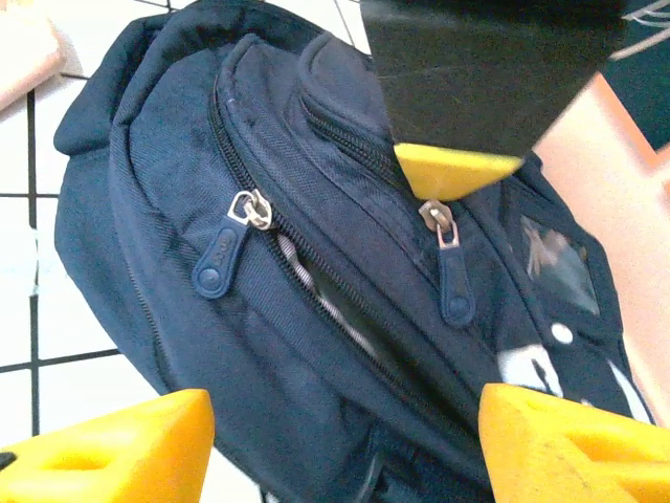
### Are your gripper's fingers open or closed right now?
Open, spread wide apart

### Check: the backpack at [157, 157] nearer than 40 cm to camera?
Yes.

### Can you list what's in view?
Dark blue bag, zips, white tiles, yellow gripper fingers

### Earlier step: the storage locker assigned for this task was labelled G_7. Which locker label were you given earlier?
The locker was labelled G_7.

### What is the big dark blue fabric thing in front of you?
A backpack

### please estimate depth for the surface at [443, 246]
(Unit: centimeters) Reply in plain English.
It's about 15.0 cm away.

### Between the surface at [623, 236] and the zip partly open at [335, 304], which is further from where the shot was taken? Reply in plain English.
The surface at [623, 236] is deeper.

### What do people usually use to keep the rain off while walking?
An umbrella

